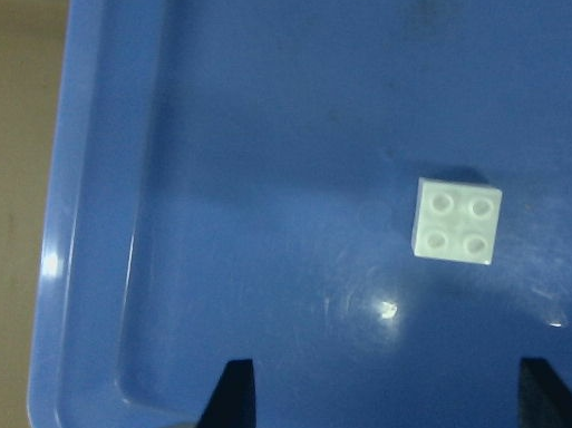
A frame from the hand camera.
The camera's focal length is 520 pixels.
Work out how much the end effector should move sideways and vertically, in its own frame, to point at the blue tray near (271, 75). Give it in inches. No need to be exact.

2 in left; 4 in up

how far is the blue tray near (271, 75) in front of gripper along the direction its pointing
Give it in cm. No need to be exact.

about 8 cm

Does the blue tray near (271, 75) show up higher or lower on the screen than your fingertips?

higher

